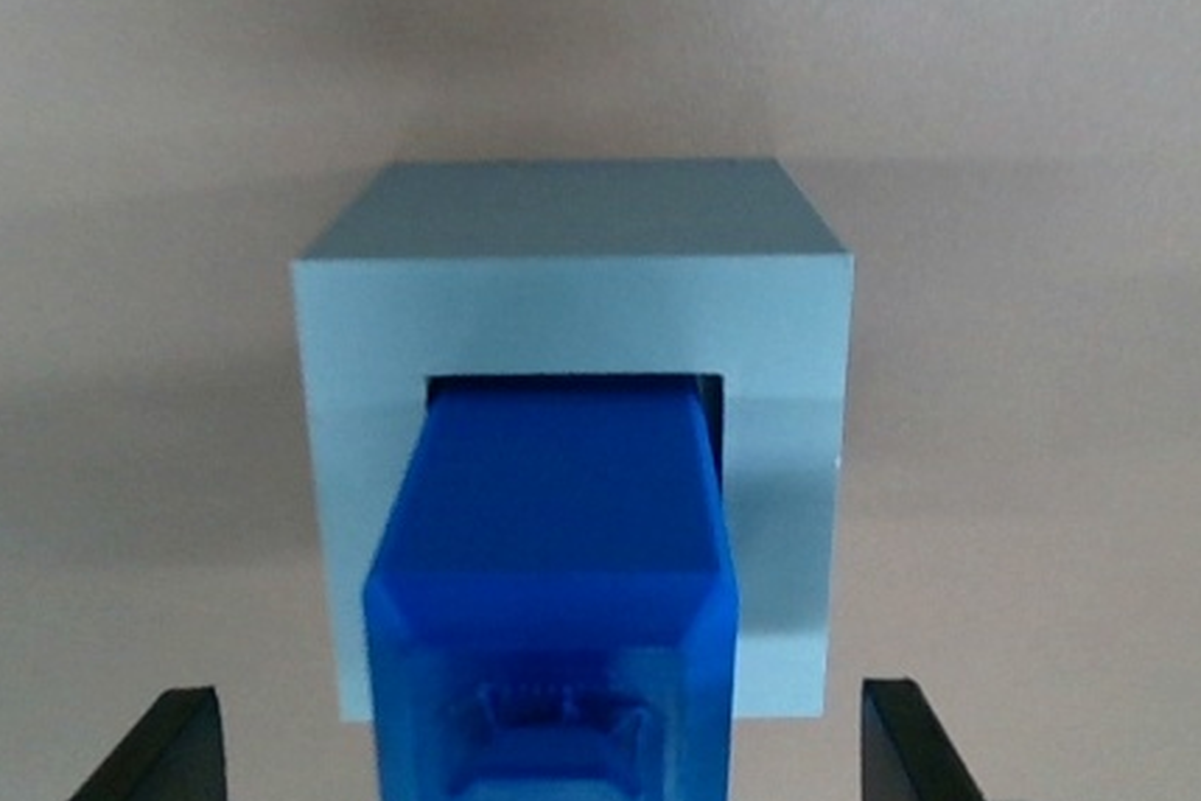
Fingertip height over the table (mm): 115
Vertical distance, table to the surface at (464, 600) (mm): 136
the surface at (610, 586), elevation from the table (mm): 135
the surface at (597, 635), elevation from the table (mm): 138
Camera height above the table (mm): 245
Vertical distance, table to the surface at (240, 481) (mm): 0
